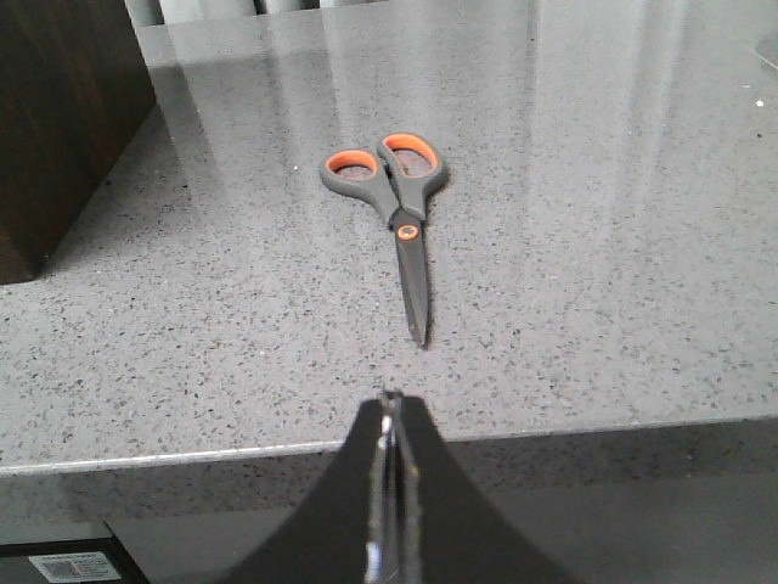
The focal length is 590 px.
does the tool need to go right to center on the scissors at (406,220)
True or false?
true
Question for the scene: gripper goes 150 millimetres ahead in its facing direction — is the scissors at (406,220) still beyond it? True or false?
true
